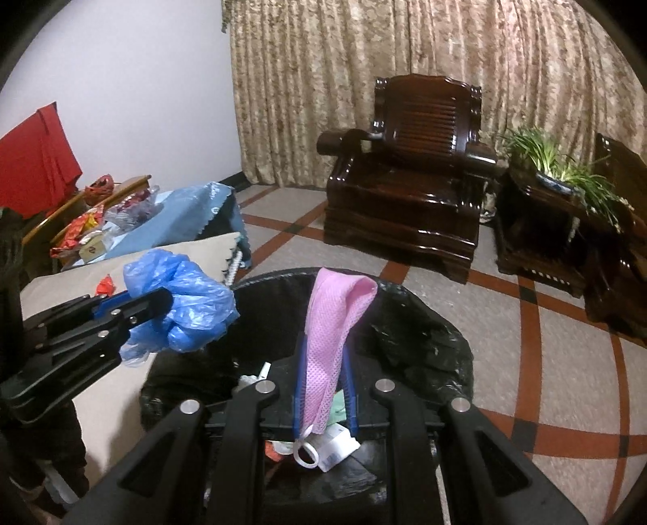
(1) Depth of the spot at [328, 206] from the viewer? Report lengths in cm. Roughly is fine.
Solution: 128 cm.
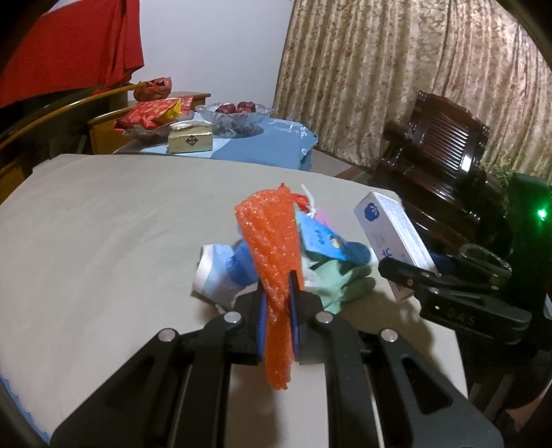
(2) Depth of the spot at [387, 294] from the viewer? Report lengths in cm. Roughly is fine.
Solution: 24 cm.
